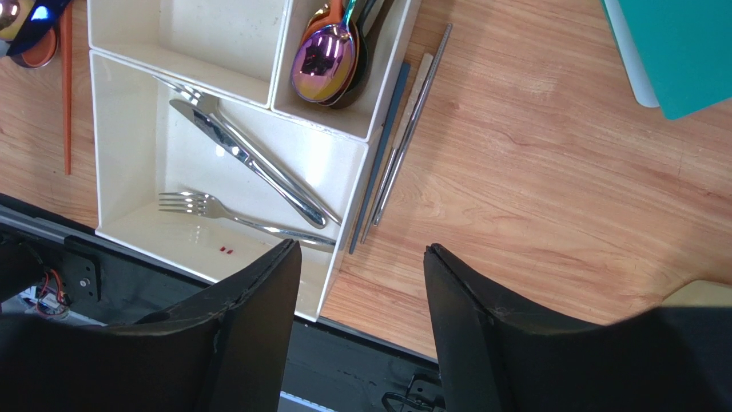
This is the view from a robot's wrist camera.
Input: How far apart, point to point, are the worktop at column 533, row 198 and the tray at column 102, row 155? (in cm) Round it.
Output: I get 37 cm.
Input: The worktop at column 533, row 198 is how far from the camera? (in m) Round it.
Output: That's 0.32 m.
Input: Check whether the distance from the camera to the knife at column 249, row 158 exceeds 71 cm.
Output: no
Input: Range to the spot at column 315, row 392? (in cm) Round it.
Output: About 46 cm.
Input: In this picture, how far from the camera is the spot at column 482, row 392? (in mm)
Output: About 75 mm.
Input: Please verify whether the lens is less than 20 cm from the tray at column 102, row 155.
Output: no
